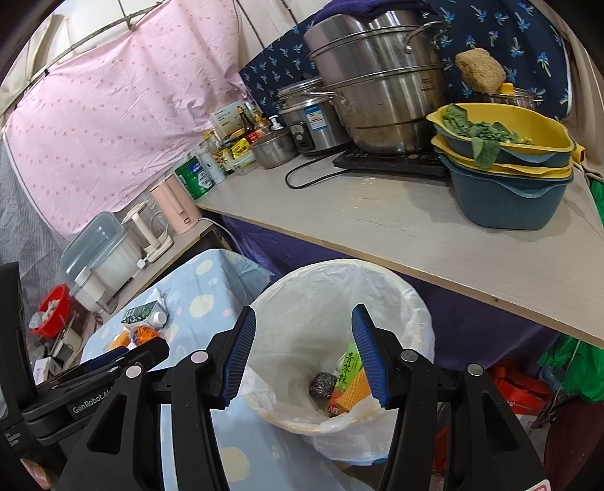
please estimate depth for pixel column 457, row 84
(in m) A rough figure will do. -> 0.46
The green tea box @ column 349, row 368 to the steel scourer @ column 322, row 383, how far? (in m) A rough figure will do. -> 0.07
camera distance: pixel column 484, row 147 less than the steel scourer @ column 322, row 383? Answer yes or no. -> yes
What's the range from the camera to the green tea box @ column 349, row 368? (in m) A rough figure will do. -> 0.39
